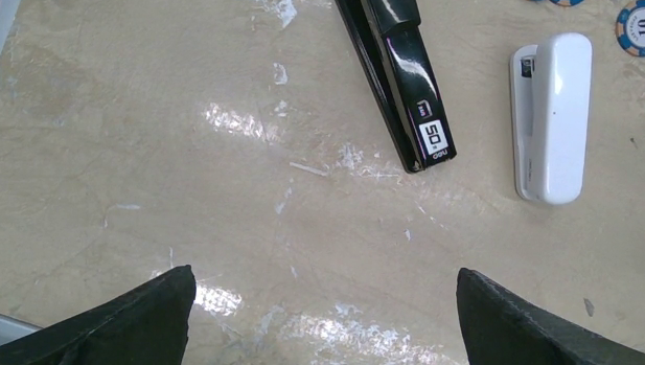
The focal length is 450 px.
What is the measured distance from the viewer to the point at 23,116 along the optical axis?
0.298m

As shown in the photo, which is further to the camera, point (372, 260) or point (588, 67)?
point (372, 260)

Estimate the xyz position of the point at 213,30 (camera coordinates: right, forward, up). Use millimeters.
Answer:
(-70, 302, 98)

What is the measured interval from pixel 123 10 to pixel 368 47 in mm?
159

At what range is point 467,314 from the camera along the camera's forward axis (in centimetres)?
13.0

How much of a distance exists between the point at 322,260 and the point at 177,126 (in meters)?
0.131

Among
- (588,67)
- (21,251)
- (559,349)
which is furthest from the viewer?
(21,251)

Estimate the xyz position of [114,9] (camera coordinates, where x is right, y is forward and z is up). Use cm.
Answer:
(-13.3, 29.9, 11.0)

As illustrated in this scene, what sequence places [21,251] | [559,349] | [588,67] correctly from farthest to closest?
[21,251], [588,67], [559,349]

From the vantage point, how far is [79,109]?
0.299 meters

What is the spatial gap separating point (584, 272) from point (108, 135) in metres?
0.344

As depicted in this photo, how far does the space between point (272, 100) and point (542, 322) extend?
0.792ft

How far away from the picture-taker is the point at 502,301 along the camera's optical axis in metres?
0.105

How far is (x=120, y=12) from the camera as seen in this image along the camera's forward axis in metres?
0.300

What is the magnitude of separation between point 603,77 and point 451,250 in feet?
0.544

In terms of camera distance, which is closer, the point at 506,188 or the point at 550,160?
the point at 550,160

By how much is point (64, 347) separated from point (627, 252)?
14.10 inches

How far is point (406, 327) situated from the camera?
30.9cm

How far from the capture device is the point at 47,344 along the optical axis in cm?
8.5

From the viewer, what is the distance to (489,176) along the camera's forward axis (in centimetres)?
31.0

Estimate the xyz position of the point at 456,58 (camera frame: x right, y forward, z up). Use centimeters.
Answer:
(9.2, 30.8, 8.5)

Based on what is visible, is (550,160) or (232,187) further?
(232,187)

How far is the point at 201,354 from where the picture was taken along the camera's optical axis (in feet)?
0.996
